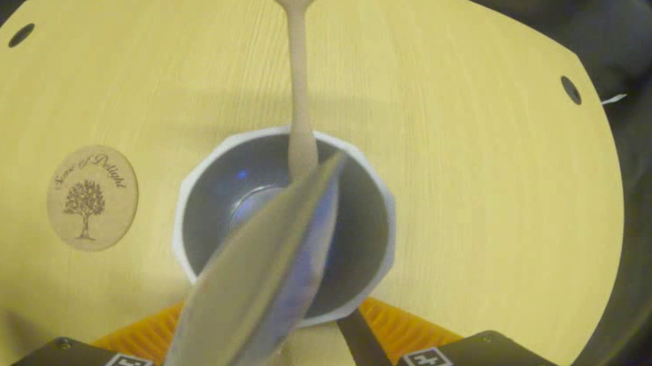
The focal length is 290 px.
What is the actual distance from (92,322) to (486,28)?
56.9 centimetres

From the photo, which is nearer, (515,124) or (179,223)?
(179,223)

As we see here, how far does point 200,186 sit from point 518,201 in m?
0.268

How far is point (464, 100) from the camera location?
24.5cm

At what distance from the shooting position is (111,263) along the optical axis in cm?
15.7

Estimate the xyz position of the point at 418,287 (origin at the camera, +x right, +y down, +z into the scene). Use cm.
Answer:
(7.2, 8.8, 19.3)

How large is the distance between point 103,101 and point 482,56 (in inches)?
16.02

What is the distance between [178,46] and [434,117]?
9.67 inches

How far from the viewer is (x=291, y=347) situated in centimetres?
16.8

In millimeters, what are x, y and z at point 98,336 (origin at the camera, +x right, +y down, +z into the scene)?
(-167, 144, 137)

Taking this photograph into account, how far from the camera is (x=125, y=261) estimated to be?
0.160m

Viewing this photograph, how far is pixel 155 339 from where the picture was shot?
82mm

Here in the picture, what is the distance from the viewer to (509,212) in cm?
22.3

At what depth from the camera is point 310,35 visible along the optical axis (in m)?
0.236

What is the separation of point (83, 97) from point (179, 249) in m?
0.228

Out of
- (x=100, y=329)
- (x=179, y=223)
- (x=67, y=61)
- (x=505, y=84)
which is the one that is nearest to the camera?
(x=179, y=223)

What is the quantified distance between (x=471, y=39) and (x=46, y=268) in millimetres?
521

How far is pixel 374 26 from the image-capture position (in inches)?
9.99

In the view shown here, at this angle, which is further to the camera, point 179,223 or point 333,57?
point 333,57

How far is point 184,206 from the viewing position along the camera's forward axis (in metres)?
0.089

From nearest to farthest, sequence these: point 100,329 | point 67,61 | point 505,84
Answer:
point 100,329 → point 67,61 → point 505,84

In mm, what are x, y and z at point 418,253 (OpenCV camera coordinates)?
(71, 59, 200)

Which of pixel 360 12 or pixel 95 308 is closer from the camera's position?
pixel 95 308
